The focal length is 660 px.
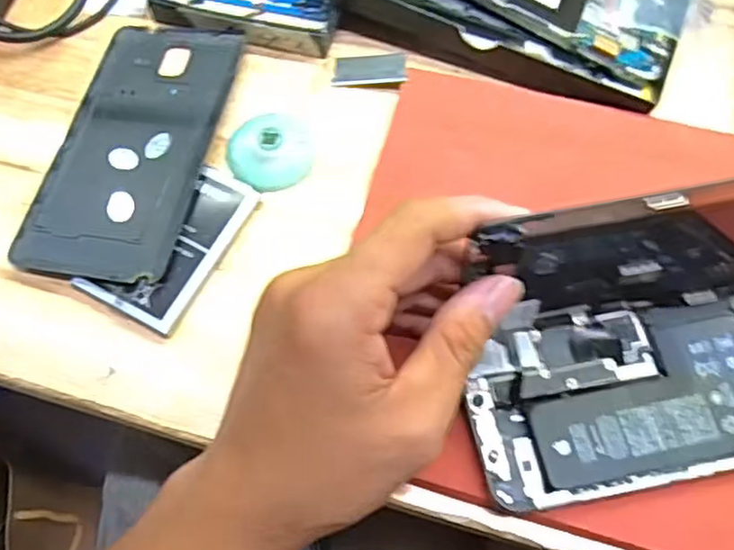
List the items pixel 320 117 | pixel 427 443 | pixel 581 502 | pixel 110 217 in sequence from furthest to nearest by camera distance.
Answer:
pixel 320 117, pixel 110 217, pixel 581 502, pixel 427 443

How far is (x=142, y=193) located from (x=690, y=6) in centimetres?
29.5

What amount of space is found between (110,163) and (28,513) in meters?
0.51

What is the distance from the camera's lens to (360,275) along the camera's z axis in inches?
7.64

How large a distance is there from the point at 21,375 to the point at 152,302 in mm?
63

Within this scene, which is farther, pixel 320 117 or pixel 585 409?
pixel 320 117

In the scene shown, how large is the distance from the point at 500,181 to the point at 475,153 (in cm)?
1.8

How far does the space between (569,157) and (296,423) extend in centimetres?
19.8

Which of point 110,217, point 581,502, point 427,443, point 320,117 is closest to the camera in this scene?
point 427,443

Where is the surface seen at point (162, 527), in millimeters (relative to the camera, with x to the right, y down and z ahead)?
(-67, 83, 213)

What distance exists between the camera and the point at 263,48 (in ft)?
1.12

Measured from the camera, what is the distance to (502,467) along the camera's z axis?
0.25 meters

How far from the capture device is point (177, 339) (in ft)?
0.92

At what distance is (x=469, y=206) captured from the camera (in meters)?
0.21

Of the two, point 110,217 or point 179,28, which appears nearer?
point 110,217

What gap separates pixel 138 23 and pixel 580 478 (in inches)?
12.28

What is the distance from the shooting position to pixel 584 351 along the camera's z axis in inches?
10.54

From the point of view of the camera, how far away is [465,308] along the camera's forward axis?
22.2 centimetres

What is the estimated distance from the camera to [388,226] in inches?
7.99

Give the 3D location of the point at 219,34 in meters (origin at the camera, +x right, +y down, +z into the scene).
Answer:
(-0.079, -0.128, 0.344)

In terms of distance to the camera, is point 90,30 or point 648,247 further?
point 90,30

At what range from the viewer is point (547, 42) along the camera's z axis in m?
0.34

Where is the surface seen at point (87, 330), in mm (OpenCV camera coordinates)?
(-121, 24, 278)
